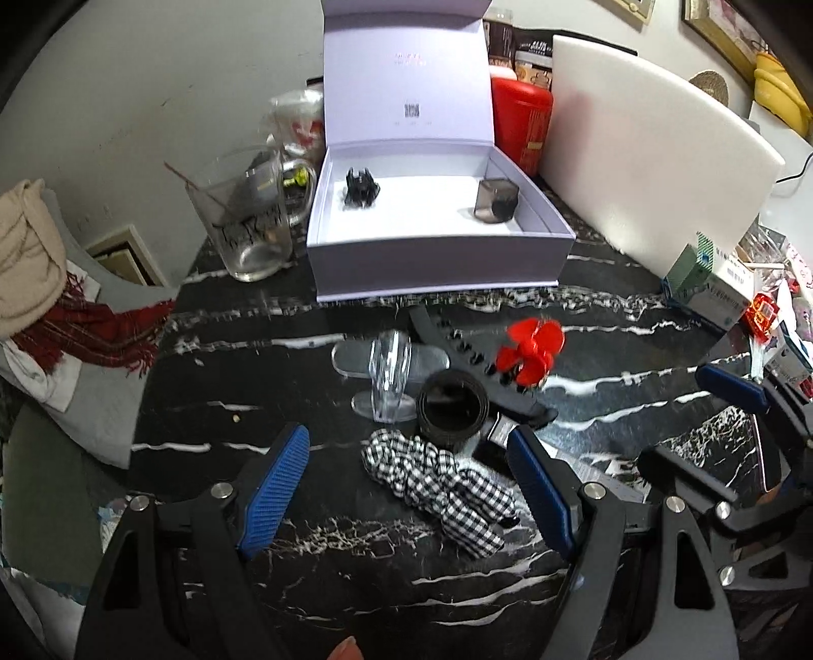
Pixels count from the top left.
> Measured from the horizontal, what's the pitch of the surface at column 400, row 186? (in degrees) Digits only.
2
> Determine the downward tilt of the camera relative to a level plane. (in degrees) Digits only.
53
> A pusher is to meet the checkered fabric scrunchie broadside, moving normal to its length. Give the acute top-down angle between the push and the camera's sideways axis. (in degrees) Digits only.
52
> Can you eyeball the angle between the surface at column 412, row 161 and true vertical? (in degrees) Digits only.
4
